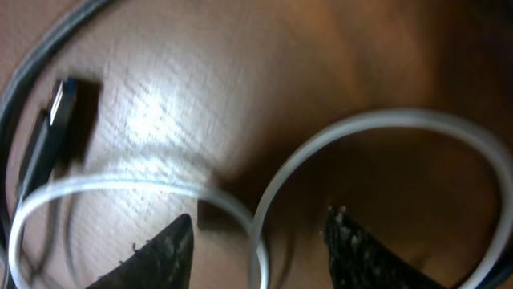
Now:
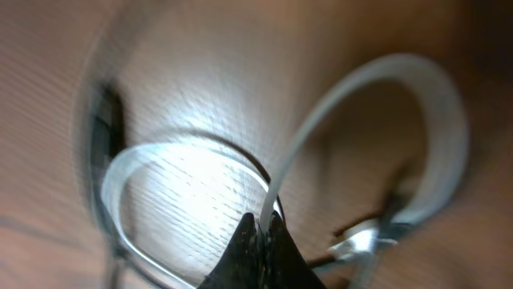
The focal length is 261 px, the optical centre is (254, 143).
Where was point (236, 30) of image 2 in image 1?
[258, 73]
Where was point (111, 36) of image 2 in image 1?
[89, 19]
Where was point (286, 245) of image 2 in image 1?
on the gripper
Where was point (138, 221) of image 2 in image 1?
[59, 249]
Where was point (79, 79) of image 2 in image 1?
[25, 56]
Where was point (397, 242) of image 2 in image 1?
out of view
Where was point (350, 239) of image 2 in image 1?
out of view
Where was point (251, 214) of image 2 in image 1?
on the gripper
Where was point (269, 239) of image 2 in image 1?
on the gripper
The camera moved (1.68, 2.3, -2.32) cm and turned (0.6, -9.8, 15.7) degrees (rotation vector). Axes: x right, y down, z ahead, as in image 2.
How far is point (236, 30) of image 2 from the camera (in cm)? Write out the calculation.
In image 1: (258, 73)
Lens distortion: small
Without the rotation = (258, 73) rotated by (-0.6, 9.8, -15.7) degrees = (283, 71)
Parallax in x = 283 − 236 = 47 px
Pixels from centre = 283 − 254 = 29 px
Depth = (focal length × move right − pixels from centre × move ahead) ÷ parallax = (261 × 1.68 − 29 × (-2.32)) ÷ 47 = (438.48 − (-67.28)) ÷ 47 = 505.76 ÷ 47 = 10.8 cm
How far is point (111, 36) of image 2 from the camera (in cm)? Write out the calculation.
In image 1: (89, 19)
Lens distortion: small
Without the rotation = (89, 19) rotated by (-0.6, 9.8, -15.7) degrees = (123, 72)
Parallax in y = 72 − 36 = 36 px
Pixels from centre = 72 − 143 = -71 px
Depth = (focal length × move down − pixels from centre × move ahead) ÷ parallax = (261 × 2.3 − (-71) × (-2.32)) ÷ 36 = (600.3 − 164.72) ÷ 36 = 435.58 ÷ 36 = 12.1 cm
